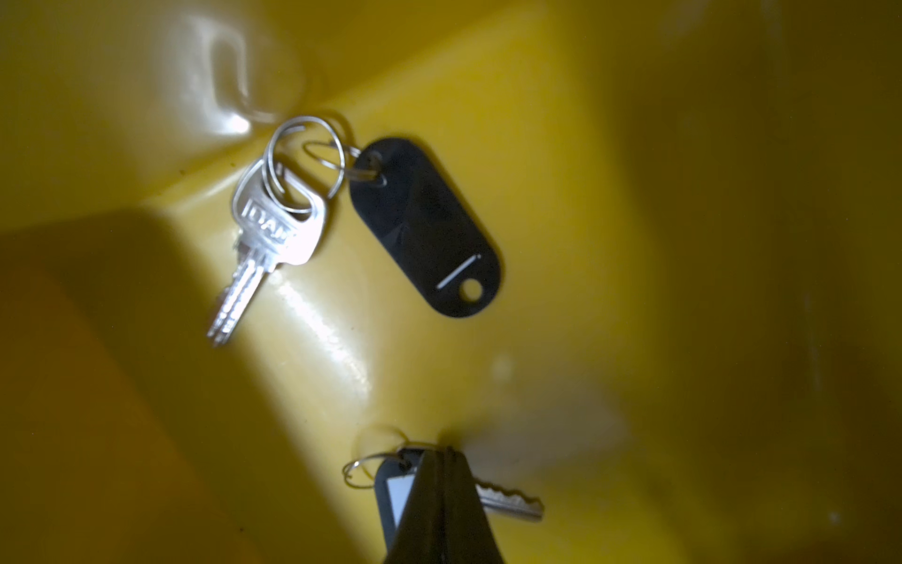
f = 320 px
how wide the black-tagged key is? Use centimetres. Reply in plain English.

For the black-tagged key, the width is 2.3 centimeters.

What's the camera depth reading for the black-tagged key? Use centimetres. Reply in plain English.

The camera sees the black-tagged key at a depth of 8.2 centimeters.

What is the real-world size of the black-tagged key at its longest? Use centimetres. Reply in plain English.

The true length of the black-tagged key, not its pixel size, is 5.0 centimeters.

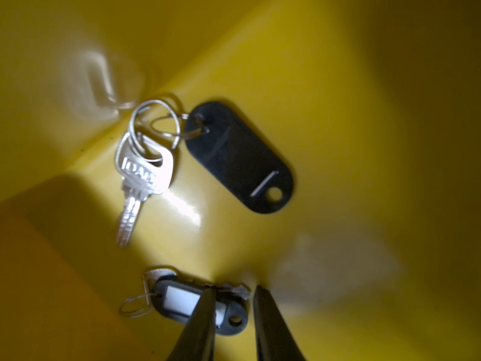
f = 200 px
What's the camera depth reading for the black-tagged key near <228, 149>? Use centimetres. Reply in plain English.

The camera sees the black-tagged key near <228, 149> at a depth of 7.8 centimeters.

